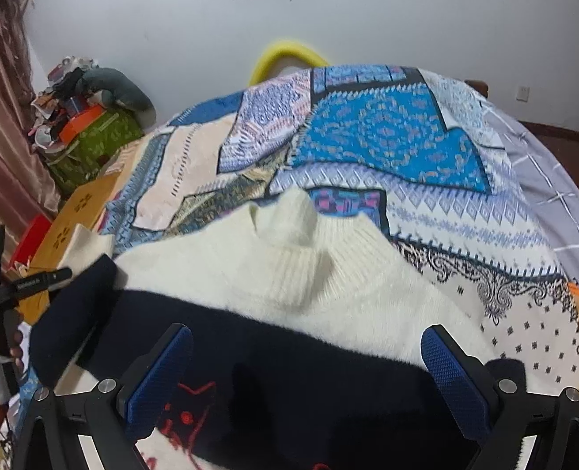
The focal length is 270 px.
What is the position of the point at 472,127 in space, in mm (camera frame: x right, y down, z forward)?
(298, -184, 351)

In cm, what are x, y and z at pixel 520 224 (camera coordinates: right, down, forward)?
(25.2, -1.6, 22.1)

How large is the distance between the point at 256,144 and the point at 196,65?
1125 mm

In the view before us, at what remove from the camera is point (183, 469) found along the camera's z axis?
0.375ft

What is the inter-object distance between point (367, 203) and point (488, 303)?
14.2 centimetres

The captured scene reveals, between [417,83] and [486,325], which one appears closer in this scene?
[486,325]

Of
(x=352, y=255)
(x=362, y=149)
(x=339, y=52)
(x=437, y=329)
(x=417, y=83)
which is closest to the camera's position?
(x=437, y=329)

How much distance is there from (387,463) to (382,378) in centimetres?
5.4

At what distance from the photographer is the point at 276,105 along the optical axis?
1.654 ft

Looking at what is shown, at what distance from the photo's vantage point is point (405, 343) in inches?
6.02

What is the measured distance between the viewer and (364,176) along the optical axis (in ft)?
0.889

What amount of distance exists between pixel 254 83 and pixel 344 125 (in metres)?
1.057

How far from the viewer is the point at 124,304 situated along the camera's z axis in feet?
0.730

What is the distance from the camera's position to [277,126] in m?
0.481

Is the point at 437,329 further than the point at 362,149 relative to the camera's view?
No

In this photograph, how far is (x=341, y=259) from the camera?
0.179 meters

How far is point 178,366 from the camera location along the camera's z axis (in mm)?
93

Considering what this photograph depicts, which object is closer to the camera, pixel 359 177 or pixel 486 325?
pixel 486 325

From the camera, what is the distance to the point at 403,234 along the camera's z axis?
210mm

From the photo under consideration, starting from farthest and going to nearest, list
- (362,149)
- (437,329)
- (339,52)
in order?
(339,52), (362,149), (437,329)

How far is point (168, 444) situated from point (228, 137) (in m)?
0.497

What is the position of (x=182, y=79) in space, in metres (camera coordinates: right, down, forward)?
(-0.606, -0.872, 1.262)

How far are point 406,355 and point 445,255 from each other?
0.094 meters
